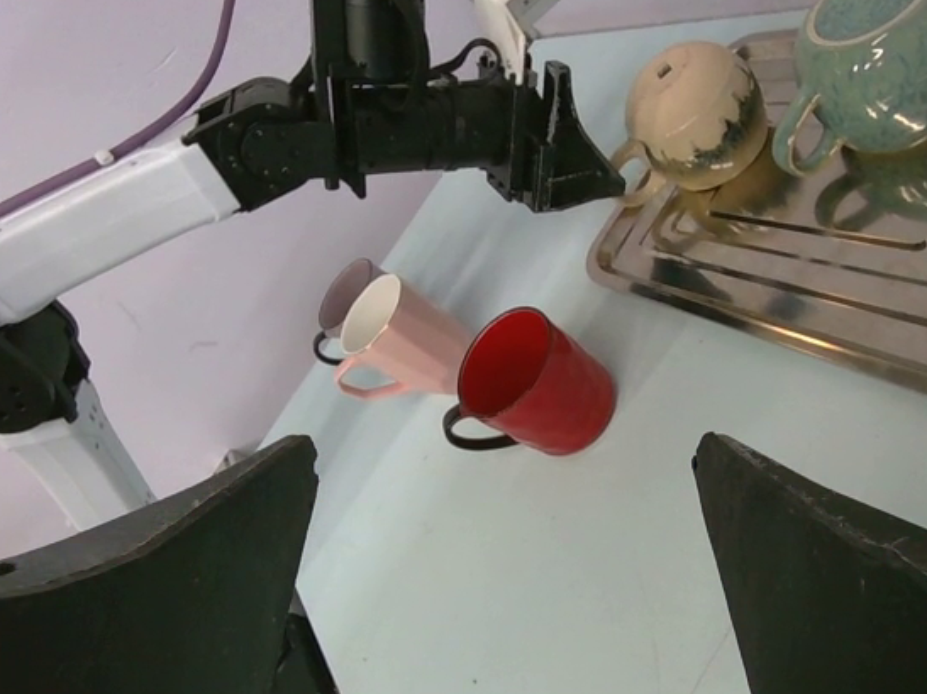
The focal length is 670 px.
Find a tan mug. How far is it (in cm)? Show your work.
Position in the image: (693, 114)
Endpoints: (669, 49), (700, 189)
Size in pixels = sqrt((700 - 669)^2 + (189 - 49)^2) = 143 px
Physical size ≈ 10.7 cm
Depth = focal length * physical size / size in pixels = 670 * 10.7 / 143 = 50.1 cm
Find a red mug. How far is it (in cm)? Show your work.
Position in the image: (565, 385)
Endpoints: (460, 376), (614, 386)
Size in pixels = sqrt((614 - 460)^2 + (386 - 376)^2) = 154 px
Physical size ≈ 11.4 cm
Depth = focal length * physical size / size in pixels = 670 * 11.4 / 154 = 49.6 cm
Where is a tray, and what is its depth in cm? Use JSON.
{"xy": [893, 266], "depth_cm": 39.1}
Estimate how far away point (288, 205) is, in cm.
86.7
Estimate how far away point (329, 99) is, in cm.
40.4
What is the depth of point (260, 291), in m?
0.890
